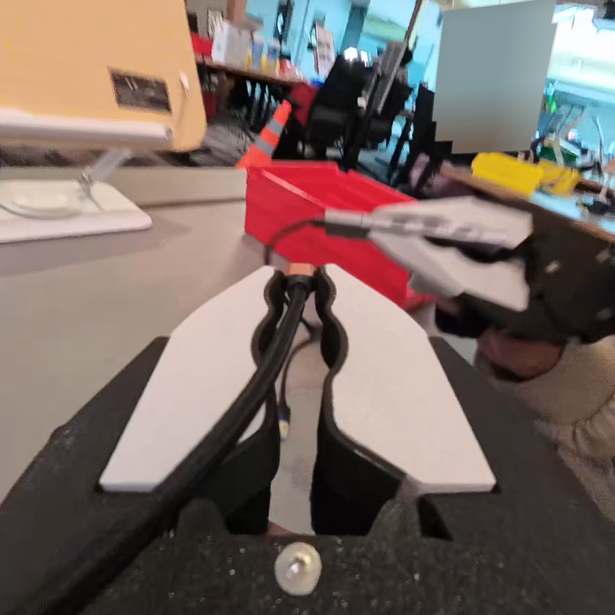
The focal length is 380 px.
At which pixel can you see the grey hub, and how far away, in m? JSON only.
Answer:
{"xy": [341, 227], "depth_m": 0.234}

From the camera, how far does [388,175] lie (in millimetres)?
4780

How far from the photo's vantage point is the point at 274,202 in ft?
1.70

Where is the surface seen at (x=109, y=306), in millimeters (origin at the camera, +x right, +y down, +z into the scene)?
(-188, -2, 363)

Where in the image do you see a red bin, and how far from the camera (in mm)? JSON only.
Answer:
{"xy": [307, 206], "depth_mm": 480}

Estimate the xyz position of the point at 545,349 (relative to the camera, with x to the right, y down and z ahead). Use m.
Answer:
(0.176, 0.031, 0.287)

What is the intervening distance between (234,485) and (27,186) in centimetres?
60.7

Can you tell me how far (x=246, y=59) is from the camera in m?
2.68

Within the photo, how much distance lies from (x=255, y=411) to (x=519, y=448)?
4.9cm

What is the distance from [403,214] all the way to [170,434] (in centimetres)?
20.1

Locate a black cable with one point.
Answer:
[267, 364]

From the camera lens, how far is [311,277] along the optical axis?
0.13m

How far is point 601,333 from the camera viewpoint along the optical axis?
0.24m

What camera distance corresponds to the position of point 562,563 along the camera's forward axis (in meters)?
0.05

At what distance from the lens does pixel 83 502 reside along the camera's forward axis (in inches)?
2.37

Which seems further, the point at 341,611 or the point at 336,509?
the point at 336,509

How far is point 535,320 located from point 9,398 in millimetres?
343

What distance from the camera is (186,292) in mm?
414

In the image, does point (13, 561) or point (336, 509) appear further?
point (336, 509)
